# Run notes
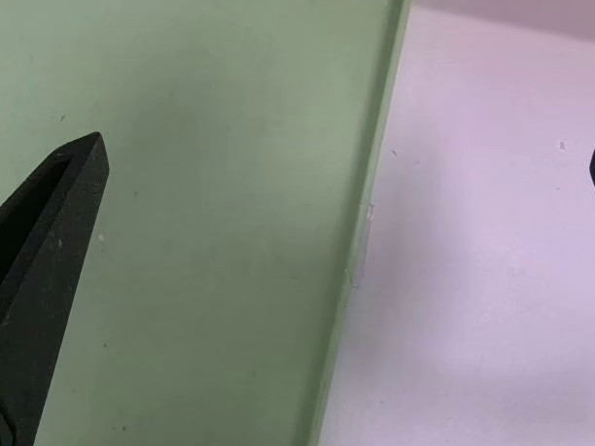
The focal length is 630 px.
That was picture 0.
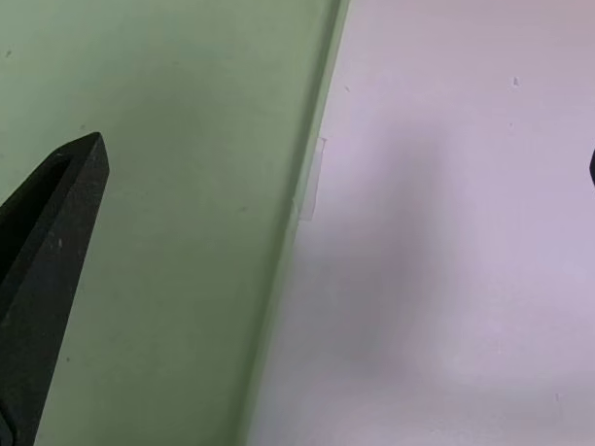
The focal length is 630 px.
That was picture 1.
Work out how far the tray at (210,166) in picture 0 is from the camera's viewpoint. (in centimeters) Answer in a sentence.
Its depth is about 23cm.
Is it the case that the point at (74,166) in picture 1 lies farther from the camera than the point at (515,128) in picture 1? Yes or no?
no
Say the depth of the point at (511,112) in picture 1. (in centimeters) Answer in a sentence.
I'd say 23cm.
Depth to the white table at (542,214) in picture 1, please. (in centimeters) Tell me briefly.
Around 22cm.
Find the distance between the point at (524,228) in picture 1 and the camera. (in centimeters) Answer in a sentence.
That's 22cm.
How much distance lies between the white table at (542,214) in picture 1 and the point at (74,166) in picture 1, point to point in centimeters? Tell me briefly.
roughly 17cm
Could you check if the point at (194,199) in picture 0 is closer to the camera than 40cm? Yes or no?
yes
